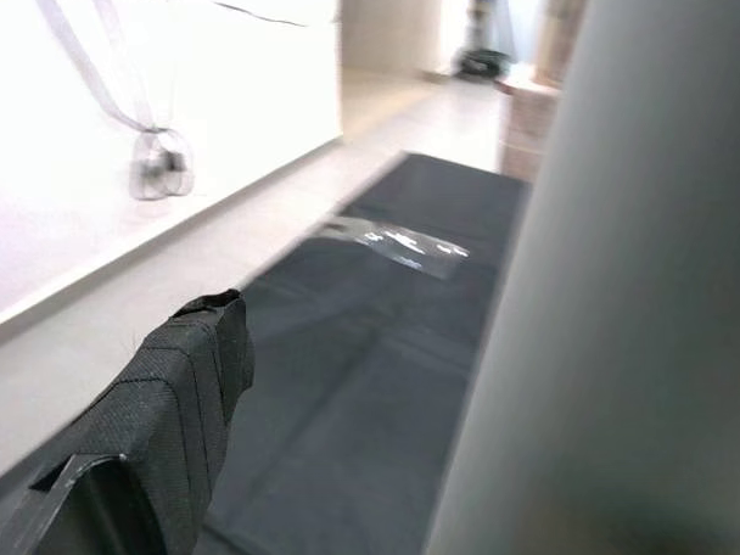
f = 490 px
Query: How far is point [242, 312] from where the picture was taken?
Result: About 4 inches
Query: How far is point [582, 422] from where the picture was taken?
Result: About 2 inches
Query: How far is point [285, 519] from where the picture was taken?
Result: About 12 inches
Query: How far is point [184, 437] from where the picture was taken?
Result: About 3 inches
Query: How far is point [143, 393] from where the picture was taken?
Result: About 3 inches
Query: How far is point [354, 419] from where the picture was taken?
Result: About 15 inches
